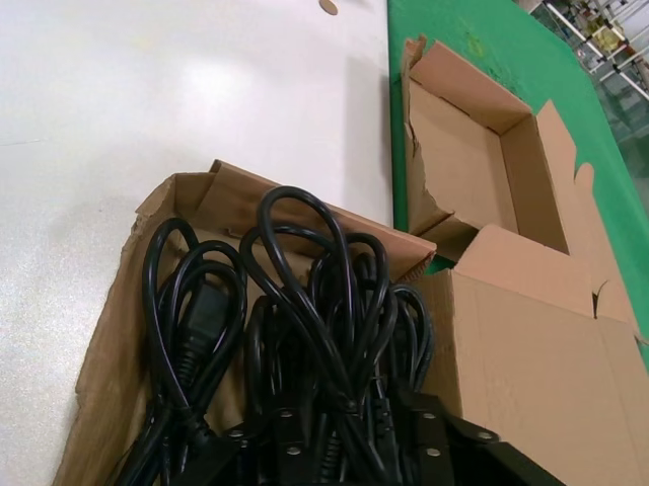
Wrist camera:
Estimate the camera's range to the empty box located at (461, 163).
46.8 centimetres
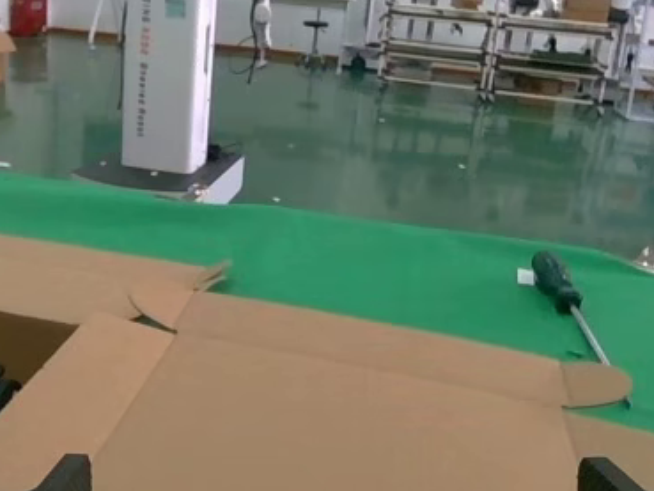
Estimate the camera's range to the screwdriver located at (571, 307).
66.5 centimetres
